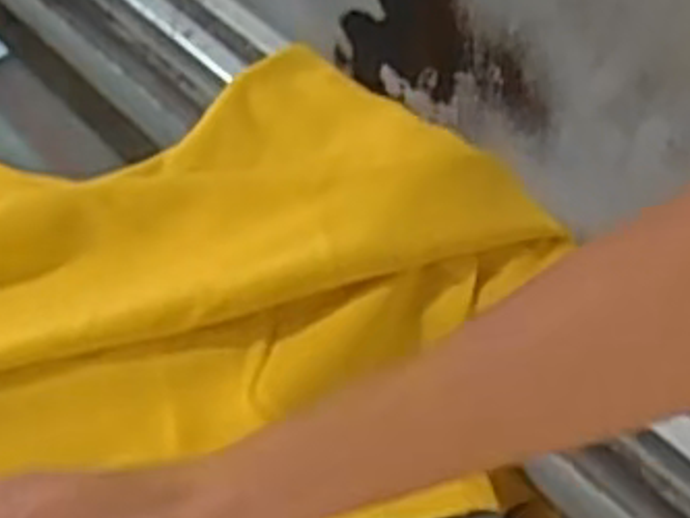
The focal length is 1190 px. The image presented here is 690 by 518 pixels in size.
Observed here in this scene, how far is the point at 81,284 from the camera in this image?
582mm

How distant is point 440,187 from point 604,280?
0.19 m

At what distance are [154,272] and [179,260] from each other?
1.4 centimetres

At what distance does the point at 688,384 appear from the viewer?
0.40 meters

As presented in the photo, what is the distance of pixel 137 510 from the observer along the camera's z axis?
0.41 metres

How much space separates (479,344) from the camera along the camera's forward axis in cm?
41.3

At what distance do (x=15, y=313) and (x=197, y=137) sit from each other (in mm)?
137

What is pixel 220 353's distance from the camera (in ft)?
1.86

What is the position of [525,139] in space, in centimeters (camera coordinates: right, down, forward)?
(23.0, -15.5, 154.0)

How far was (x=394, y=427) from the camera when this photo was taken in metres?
0.41

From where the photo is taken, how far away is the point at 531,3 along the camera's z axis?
4.502 feet

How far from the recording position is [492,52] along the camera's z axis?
1.48 meters

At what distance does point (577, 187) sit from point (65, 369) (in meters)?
0.96

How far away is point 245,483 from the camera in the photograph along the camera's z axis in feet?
1.36

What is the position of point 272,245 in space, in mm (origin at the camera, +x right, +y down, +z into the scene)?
(-36, -7, 582)

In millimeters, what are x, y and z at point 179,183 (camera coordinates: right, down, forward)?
(-86, -39, 608)

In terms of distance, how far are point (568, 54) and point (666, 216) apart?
1058 millimetres

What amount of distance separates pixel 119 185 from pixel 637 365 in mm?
312
